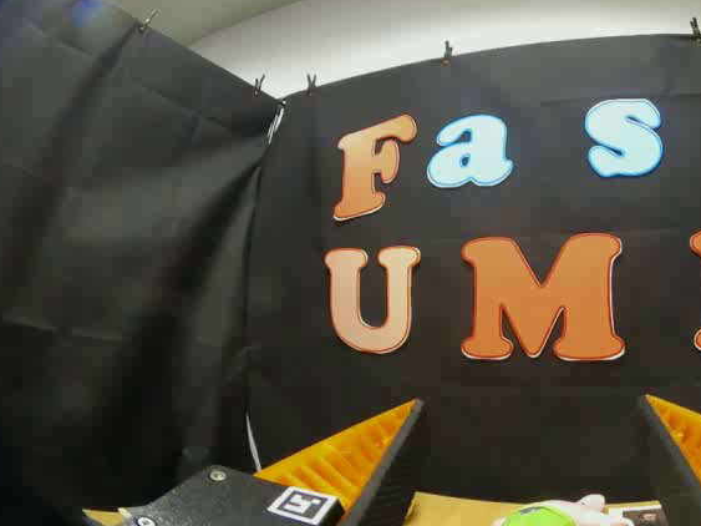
Distance of the surface at [228, 148] from the lens?
Options: 1.38 m | 0.44 m | 0.25 m | 0.78 m
1.38 m
Give me the direct distance from the surface at [501, 291] to the surface at [374, 125].
Options: 0.73 m | 0.19 m | 0.47 m | 0.30 m
0.73 m
For the surface at [284, 94] and the surface at [263, 203], how much farther from the camera is the first?
Options: 0.31 m | 0.47 m | 0.21 m
0.31 m
Could you estimate how far the surface at [501, 291] is from the camera?
Options: 2.25 m | 0.87 m | 3.63 m | 1.40 m
0.87 m
Which of the two, the surface at [374, 125] or the surface at [354, 71], is further from the camera?
Options: the surface at [374, 125] | the surface at [354, 71]
the surface at [354, 71]
How far back from the lens is the surface at [436, 1]?
Options: 0.62 m | 1.75 m | 2.92 m | 1.04 m
1.75 m
